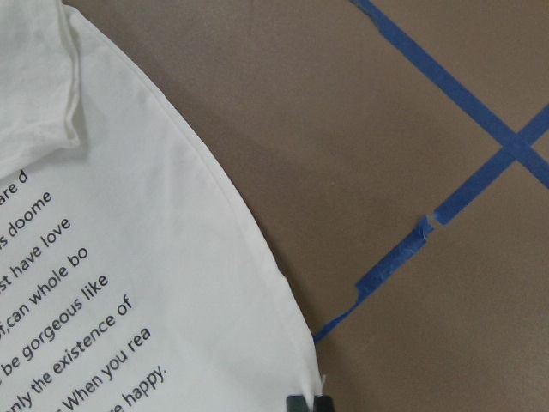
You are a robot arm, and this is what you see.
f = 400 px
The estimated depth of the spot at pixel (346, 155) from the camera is 23.2 cm.
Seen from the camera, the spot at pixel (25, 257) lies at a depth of 25.5 cm.
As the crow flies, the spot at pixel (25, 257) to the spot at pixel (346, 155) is 21.3 cm.
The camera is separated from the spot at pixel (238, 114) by 24.5 cm.
